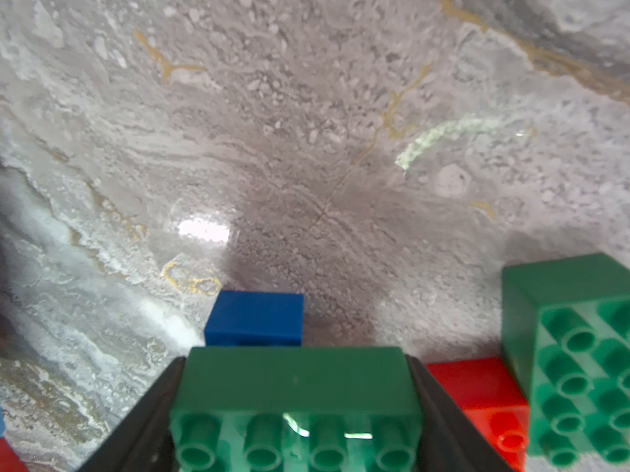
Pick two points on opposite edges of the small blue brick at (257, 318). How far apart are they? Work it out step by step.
True size ≈ 3.2 cm
Opposite edges: (208, 318), (303, 318)
Apparent size = 303 - 208 = 95 px
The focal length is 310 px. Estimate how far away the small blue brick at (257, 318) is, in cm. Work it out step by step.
Distance from the camera = focal length * true size / apparent size = 310 * 3.2 / 95 = 10.4 cm
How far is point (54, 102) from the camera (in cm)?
9.4
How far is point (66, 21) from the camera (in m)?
0.086
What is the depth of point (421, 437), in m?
0.079
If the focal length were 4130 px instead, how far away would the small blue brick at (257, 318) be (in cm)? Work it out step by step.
Distance from the camera = focal length * true size / apparent size = 4130 * 3.2 / 95 = 139.1 cm
